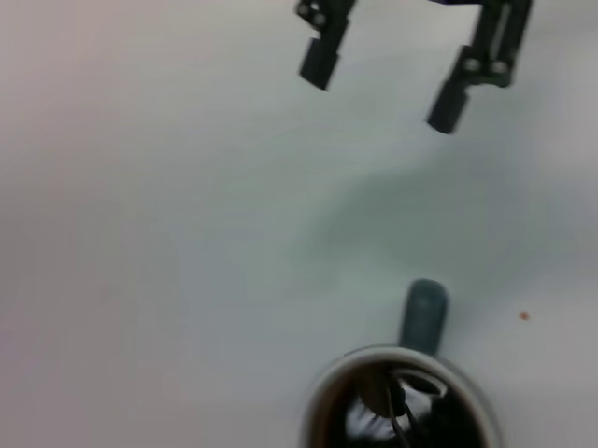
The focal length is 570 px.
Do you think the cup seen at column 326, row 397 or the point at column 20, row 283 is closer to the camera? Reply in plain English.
The cup seen at column 326, row 397 is nearer.
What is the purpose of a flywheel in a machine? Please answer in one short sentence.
A flywheel stores rotational energy and helps keep a machine's speed steady.
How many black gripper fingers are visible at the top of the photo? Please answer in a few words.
Two gripper fingers
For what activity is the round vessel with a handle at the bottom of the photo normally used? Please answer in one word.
Drinking
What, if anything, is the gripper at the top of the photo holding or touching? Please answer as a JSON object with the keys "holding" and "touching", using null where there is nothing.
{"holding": null, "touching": null}
